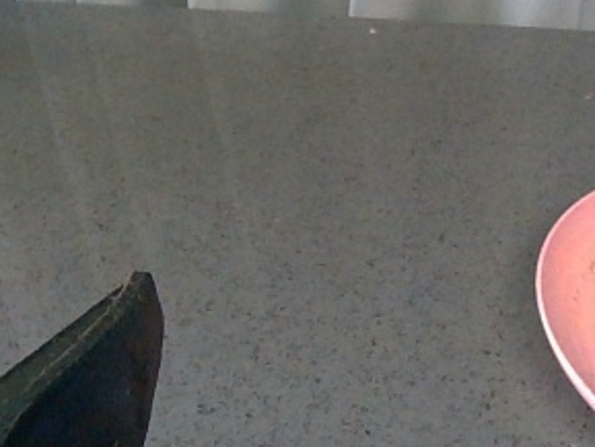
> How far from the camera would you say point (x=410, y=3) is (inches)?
It's 28.8in away.
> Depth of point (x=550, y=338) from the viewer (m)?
Point (x=550, y=338) sits about 0.373m away.
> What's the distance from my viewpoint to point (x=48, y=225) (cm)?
The depth is 52.4cm.
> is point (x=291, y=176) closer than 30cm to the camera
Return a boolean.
false
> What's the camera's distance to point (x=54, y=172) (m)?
Around 0.573m.
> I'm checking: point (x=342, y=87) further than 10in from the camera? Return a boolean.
true
